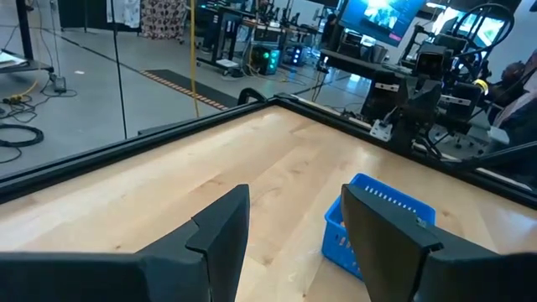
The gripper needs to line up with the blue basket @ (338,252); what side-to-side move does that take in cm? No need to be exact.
Approximately 6 cm right.

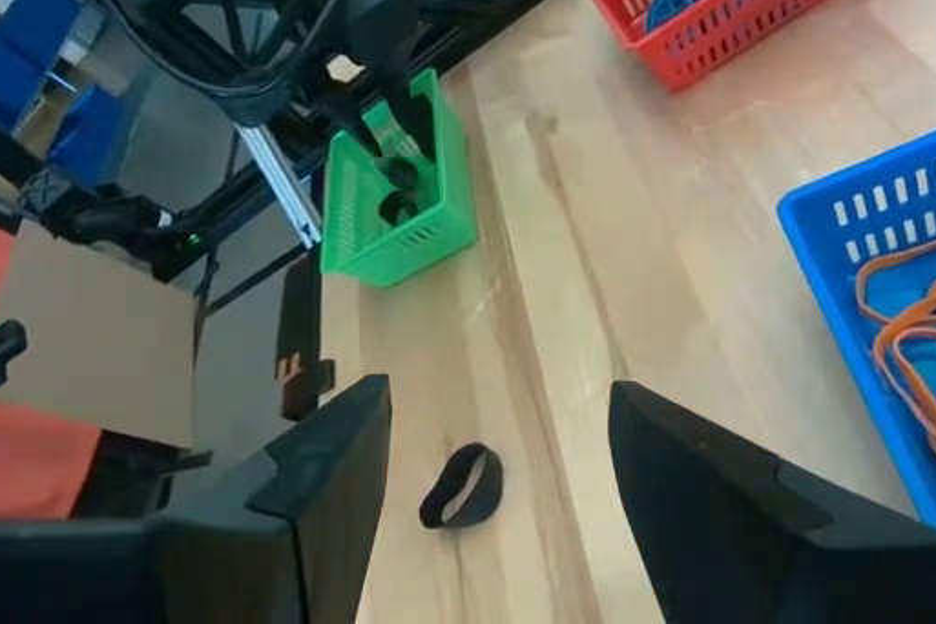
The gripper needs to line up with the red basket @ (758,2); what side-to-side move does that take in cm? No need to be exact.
Approximately 16 cm right.

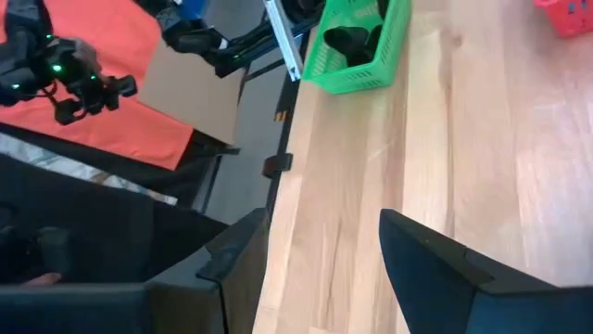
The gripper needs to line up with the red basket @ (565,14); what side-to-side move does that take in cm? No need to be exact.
Approximately 19 cm right.

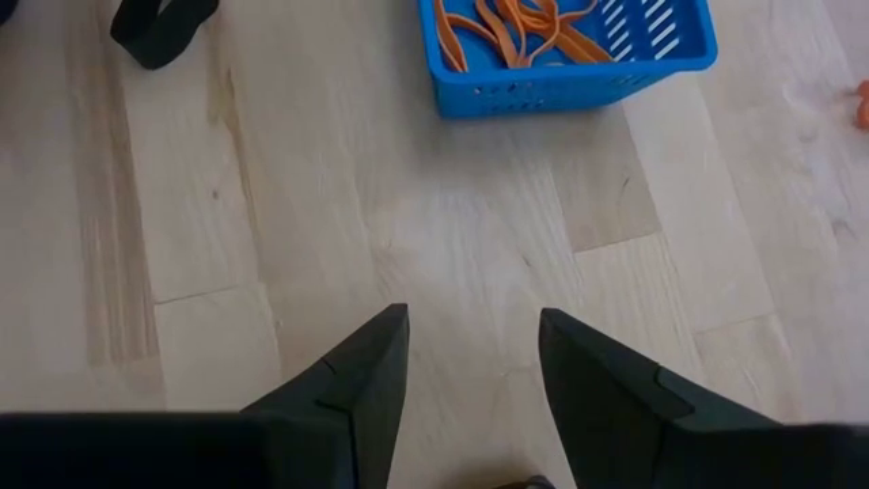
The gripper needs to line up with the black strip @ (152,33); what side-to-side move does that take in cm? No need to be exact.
Approximately 13 cm left.

